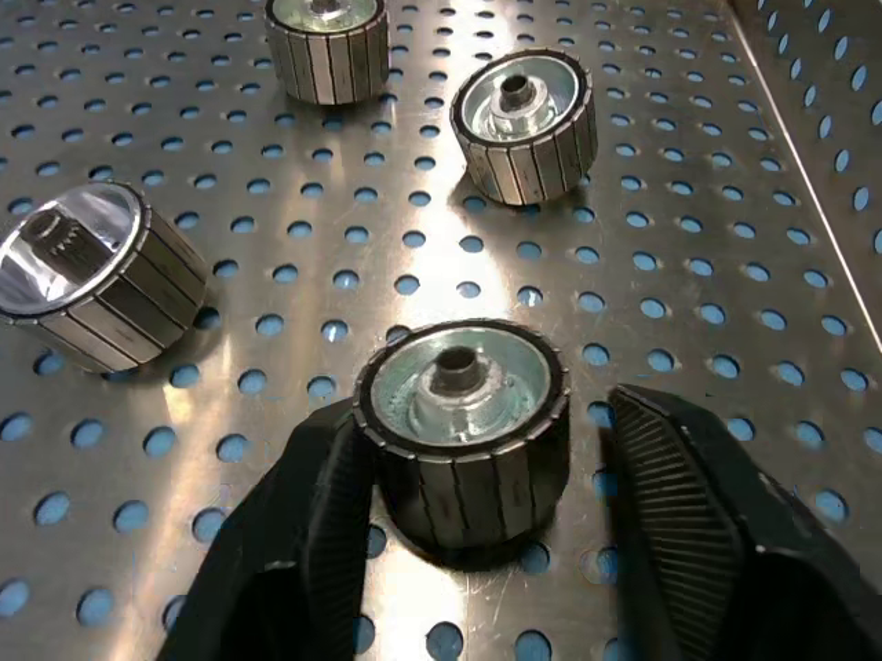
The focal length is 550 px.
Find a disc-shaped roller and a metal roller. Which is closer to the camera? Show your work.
Disc-shaped roller: pixel (328, 44), depth ≈ 15.4 cm
Metal roller: pixel (99, 276), depth ≈ 10.5 cm
Depths: 10.5 < 15.4
Answer: metal roller
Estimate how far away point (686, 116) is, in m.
0.172
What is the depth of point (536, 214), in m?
0.148
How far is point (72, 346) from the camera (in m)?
0.110
